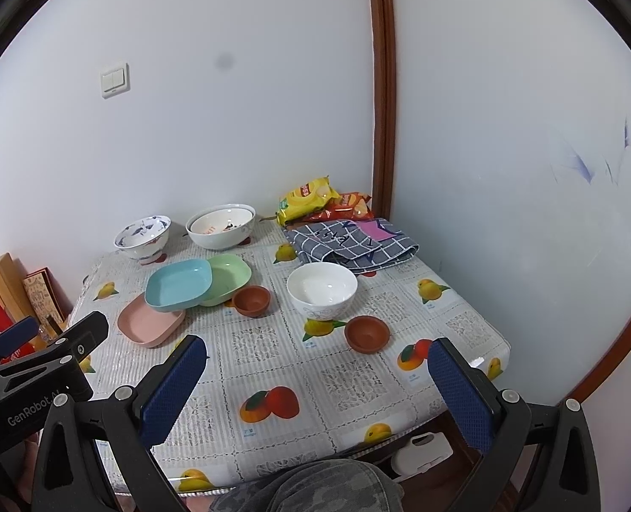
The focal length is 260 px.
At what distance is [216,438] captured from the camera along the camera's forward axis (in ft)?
0.877

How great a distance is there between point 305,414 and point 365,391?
0.091 meters

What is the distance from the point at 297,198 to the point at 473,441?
717 mm

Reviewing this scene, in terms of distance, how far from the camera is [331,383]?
13.66 inches

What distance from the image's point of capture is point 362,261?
22.46 inches

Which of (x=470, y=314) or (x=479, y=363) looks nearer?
(x=479, y=363)

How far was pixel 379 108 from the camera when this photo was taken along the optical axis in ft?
2.403

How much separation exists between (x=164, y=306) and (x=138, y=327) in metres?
0.109

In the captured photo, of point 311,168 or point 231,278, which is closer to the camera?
point 231,278

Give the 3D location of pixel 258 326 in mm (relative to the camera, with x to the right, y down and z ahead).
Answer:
(-101, 124, 447)

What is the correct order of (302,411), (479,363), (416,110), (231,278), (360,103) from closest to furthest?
(302,411) < (479,363) < (231,278) < (416,110) < (360,103)

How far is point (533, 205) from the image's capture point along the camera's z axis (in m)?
0.373

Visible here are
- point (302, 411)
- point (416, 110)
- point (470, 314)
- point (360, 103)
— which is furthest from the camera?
point (360, 103)

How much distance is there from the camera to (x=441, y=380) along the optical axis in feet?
0.298

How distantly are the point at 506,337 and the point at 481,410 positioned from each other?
601mm

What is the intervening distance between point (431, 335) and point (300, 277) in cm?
26.2

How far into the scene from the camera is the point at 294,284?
18.63 inches

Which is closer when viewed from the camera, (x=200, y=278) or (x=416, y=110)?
(x=200, y=278)

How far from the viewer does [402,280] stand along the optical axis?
543 mm

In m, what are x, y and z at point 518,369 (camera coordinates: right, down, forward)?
(0.487, 0.266, 0.441)

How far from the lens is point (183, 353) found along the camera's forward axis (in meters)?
0.089

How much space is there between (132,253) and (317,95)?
2.256ft

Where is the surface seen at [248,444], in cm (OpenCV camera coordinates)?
(-8.6, 24.0, 26.4)
